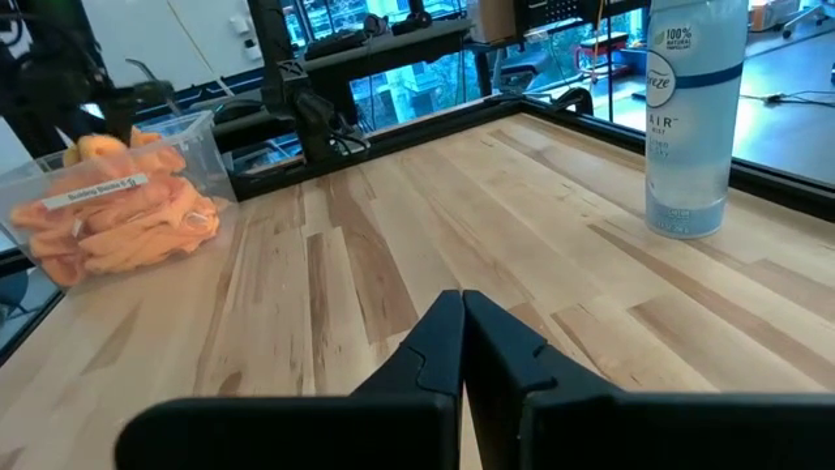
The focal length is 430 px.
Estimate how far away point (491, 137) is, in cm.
69.0
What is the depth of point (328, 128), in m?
0.71
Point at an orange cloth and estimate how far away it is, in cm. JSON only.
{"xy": [111, 234], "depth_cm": 51.0}
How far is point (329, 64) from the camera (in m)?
1.03
